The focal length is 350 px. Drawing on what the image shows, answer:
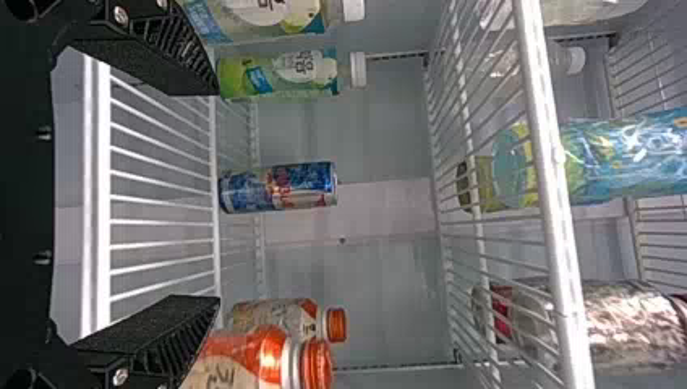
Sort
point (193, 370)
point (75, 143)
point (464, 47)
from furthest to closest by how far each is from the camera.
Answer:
point (75, 143) → point (464, 47) → point (193, 370)

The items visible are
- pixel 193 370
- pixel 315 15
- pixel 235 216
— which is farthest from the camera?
pixel 235 216

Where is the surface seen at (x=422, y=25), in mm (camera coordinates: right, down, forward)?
(97, -224, 466)

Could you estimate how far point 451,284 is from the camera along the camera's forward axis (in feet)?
1.665

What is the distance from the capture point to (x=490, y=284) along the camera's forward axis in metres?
0.384

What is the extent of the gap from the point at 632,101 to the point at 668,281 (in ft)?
0.843

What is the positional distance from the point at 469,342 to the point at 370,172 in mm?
280

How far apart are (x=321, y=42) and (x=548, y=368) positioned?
1.473 feet

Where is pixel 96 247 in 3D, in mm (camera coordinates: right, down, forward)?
(-158, 34, 218)

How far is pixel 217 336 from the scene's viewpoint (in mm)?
259

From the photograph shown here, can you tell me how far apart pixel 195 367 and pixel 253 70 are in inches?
12.28

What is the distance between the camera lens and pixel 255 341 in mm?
250

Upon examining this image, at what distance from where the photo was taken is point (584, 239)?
0.538 metres

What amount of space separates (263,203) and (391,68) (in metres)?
0.312

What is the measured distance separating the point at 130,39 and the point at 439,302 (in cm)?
51.2

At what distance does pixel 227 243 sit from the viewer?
0.496 meters

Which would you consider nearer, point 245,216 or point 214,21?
point 214,21

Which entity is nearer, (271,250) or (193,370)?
(193,370)

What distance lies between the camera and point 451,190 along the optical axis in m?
0.487

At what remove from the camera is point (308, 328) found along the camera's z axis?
0.381m

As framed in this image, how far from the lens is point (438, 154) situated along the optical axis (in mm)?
512

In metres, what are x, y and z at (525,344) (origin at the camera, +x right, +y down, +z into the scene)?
(0.140, 0.120, 0.277)

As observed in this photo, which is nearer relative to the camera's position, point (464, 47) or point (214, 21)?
point (214, 21)
